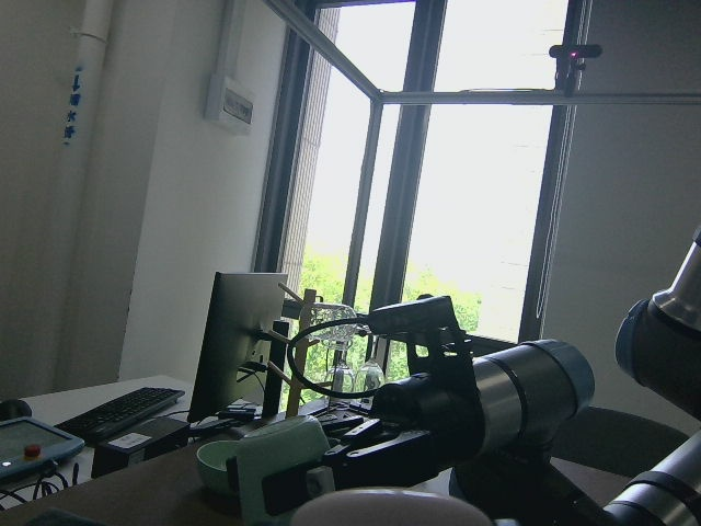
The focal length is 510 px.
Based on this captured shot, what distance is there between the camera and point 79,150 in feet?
7.684

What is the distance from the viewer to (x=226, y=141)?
2.736 meters

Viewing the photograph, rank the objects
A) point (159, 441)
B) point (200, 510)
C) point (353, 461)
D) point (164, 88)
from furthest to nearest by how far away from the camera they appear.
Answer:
1. point (164, 88)
2. point (159, 441)
3. point (200, 510)
4. point (353, 461)

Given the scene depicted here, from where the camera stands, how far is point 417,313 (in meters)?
0.419

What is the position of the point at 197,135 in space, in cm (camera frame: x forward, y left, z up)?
(253.6, 76.3, 65.0)

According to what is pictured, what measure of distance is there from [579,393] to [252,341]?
3.046 ft

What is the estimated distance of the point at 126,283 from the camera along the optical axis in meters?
2.272

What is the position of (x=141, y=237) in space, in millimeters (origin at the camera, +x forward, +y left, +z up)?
(2272, 932, 128)

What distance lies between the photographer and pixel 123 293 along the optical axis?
2276 mm

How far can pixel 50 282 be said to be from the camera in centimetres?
230.0

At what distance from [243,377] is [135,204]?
4.459ft

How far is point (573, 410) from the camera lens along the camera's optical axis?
17.97 inches

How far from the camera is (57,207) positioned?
2.308m

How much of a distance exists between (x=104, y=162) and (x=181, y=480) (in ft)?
6.277

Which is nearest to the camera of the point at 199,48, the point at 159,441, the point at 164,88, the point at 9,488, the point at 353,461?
the point at 353,461

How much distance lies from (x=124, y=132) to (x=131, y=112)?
0.317 feet

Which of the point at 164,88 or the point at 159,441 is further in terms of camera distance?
the point at 164,88

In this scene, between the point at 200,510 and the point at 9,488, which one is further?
the point at 9,488

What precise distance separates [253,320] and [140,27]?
5.924 ft

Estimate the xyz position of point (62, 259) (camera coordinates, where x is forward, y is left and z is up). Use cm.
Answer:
(232.6, 131.6, 3.1)

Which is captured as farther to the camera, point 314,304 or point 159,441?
point 159,441

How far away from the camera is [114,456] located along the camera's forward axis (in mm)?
1028

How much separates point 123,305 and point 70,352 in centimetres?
35.9
